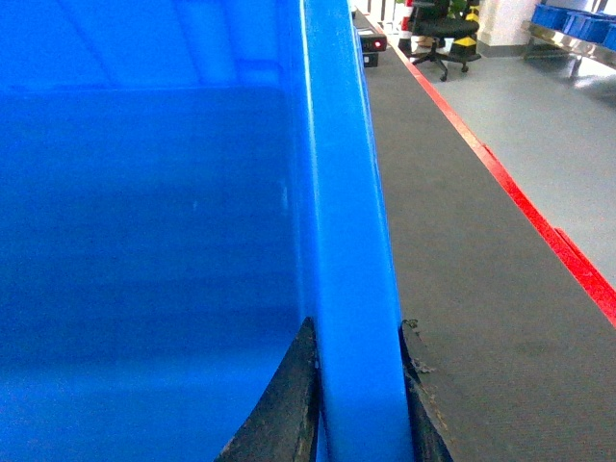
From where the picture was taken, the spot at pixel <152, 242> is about 24.1 centimetres away.
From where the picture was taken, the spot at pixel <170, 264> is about 23.8 centimetres away.
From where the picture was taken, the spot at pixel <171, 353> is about 22.9 centimetres away.
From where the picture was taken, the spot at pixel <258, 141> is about 28.3 centimetres away.
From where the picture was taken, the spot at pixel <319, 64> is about 9.9 centimetres away.
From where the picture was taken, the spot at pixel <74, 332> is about 23.6 centimetres away.
